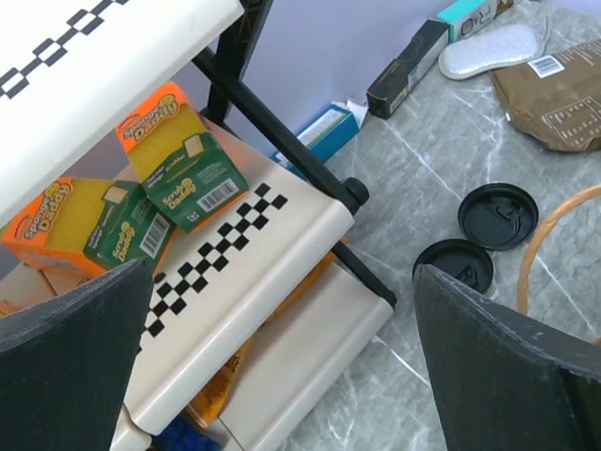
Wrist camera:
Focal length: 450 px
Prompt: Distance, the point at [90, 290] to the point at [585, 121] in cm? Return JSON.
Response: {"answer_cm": 64.0}

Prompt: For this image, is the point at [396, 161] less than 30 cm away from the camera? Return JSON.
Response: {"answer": false}

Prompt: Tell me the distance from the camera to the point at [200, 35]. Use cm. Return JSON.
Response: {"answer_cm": 21.3}

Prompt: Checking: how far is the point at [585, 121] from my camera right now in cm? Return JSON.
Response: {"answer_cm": 57.4}

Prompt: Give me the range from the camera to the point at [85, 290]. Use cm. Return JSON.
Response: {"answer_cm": 11.3}

